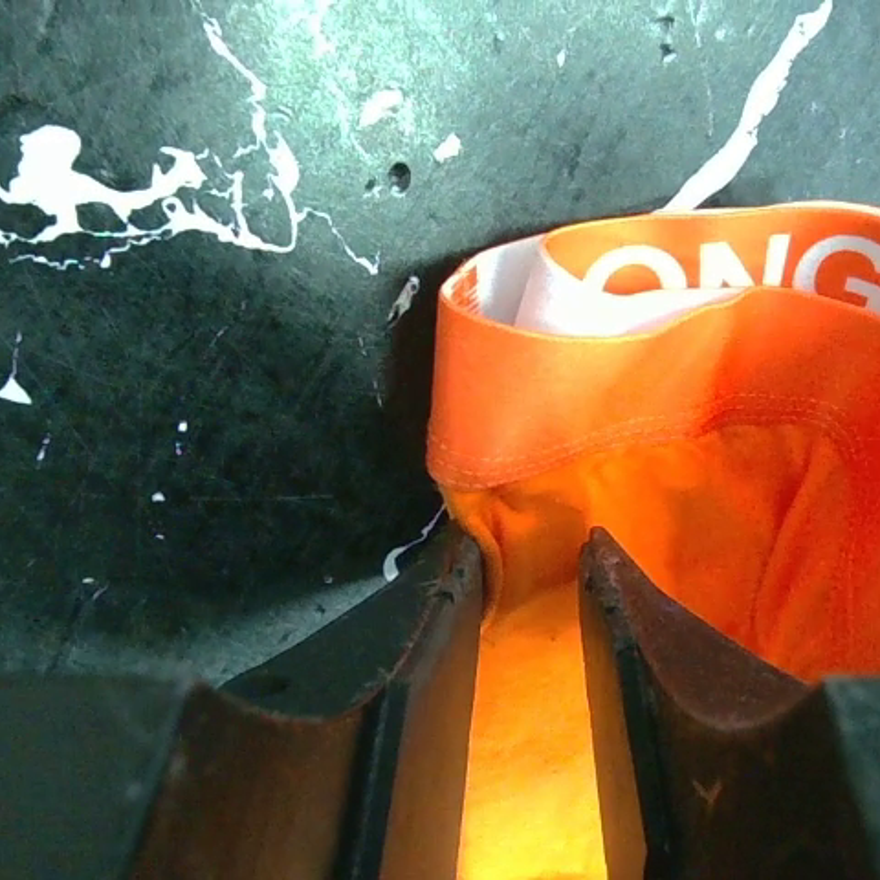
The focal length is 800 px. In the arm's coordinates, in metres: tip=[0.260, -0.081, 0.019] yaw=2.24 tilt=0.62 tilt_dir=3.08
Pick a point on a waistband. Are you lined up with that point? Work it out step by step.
Waistband: pixel (767, 275)
Going straight down, the gripper lands at: (526, 541)
Error right in the image: about 0.044 m
Error up in the image: about 0.047 m
Image right, in the arm's axes = (cos(yaw), sin(yaw)) = (cos(2.24), sin(2.24)) = (-0.620, 0.784)
Image up, in the arm's axes = (-sin(yaw), cos(yaw)) = (-0.784, -0.620)
Move = error right * image right + error up * image up = 0.044 * (-0.620, 0.784) + 0.047 * (-0.784, -0.620) = (-0.064, 0.005) m
Target = tip + move = (0.260, -0.081) + (-0.064, 0.005) = (0.196, -0.076) m
Distance to move = sqrt((-0.064)^2 + 0.005^2) = 0.064 m
Lined up (within 0.02 m)? 0.064 >= 0.02, so no
